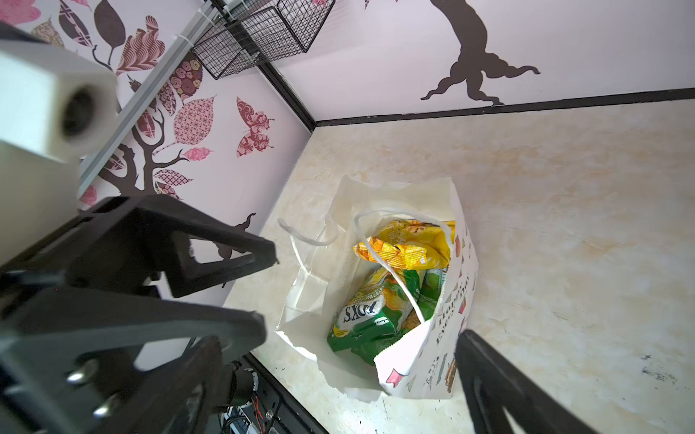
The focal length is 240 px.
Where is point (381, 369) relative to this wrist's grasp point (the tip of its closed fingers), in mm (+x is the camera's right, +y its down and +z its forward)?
(41, 89, 127)

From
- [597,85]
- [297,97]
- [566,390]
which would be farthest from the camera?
[297,97]

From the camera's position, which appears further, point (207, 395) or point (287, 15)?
point (287, 15)

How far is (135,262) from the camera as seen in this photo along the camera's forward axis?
0.143 metres

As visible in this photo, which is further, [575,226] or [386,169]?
[386,169]

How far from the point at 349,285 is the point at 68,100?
36.7 cm

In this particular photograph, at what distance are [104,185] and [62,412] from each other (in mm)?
657

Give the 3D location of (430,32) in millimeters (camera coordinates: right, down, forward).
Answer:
(205, -357, 535)

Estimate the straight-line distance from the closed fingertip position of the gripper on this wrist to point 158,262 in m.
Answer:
0.135

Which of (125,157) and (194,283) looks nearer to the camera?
(194,283)

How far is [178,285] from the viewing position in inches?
6.55

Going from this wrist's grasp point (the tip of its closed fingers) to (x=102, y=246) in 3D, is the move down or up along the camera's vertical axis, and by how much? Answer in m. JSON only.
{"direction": "up", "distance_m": 0.032}

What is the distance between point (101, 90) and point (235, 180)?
2.486 ft

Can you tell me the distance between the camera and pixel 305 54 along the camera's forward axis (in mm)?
728

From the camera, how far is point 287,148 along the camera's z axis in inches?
37.16

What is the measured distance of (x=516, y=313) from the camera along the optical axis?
1.258 ft

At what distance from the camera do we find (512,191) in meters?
0.469

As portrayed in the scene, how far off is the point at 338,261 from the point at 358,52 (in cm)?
54.5

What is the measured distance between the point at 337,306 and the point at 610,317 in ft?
1.222

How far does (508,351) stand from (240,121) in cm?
85.1

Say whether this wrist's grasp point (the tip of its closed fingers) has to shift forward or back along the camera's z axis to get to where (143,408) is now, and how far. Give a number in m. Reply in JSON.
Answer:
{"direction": "back", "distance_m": 0.033}

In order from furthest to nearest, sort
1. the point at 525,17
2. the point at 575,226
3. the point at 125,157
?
1. the point at 125,157
2. the point at 525,17
3. the point at 575,226

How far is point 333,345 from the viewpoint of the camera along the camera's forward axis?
1.123ft

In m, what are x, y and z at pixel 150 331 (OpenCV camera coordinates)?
(-0.072, 0.046, 0.094)

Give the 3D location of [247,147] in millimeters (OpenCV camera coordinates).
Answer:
(-305, -186, 824)

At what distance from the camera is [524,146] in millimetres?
497

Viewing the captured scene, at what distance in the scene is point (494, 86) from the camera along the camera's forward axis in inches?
22.32
